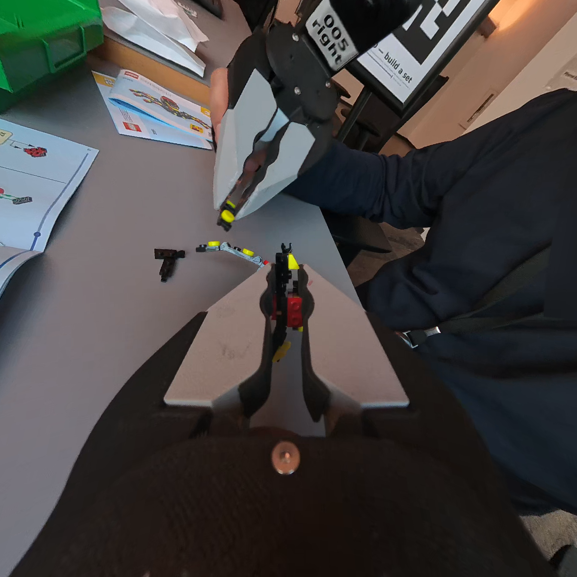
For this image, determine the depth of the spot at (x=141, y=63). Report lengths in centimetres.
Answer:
Its depth is about 34.0 centimetres.
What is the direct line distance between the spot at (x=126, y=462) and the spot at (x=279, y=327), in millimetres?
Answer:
They're about 90 millimetres apart.
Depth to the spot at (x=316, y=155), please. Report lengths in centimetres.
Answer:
I'd estimate 19.9 centimetres.
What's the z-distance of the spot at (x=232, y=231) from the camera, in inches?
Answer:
It's roughly 9.7 inches from the lens.
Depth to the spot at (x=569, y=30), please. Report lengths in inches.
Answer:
That's 79.5 inches.
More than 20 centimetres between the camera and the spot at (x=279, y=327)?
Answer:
no
